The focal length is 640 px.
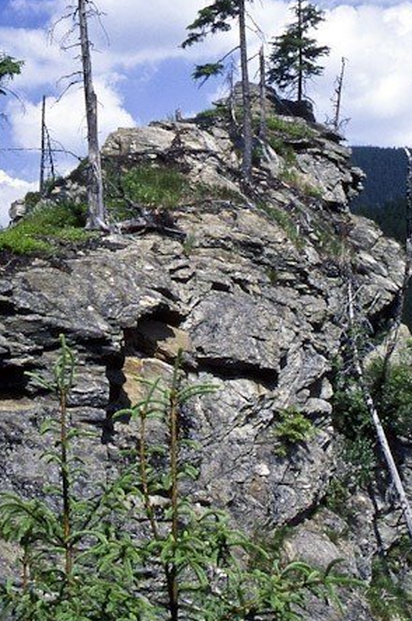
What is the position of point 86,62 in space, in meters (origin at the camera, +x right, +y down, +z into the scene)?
(-3.58, -7.43, 18.47)

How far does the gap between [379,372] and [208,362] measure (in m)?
7.32

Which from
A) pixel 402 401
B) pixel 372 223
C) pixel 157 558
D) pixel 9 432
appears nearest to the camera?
pixel 157 558

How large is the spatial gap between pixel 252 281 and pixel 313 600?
850 centimetres

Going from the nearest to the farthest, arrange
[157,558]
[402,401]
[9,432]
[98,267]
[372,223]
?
[157,558] < [9,432] < [98,267] < [402,401] < [372,223]

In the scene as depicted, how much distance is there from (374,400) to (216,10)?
16.0 meters

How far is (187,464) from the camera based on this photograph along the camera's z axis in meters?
4.60

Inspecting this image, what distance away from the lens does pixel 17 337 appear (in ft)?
43.1

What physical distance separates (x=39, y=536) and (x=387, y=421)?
18.2 m

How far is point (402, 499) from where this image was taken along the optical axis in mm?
18984

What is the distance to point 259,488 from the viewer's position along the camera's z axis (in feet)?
53.8

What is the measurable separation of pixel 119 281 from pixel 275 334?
207 inches

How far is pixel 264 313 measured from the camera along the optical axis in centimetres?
1885

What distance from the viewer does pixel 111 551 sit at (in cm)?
432

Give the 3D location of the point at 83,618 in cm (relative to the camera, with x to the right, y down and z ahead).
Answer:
(-76, 187, 405)

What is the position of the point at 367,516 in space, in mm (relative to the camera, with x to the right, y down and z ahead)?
(4696, 5963, 19730)

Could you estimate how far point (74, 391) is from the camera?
43.5ft

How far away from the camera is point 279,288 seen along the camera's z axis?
65.8 feet

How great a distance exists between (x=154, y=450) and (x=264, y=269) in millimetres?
15956

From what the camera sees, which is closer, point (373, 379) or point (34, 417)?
point (34, 417)

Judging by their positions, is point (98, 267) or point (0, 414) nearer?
point (0, 414)

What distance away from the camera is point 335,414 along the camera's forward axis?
20.8m

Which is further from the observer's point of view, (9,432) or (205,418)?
(205,418)
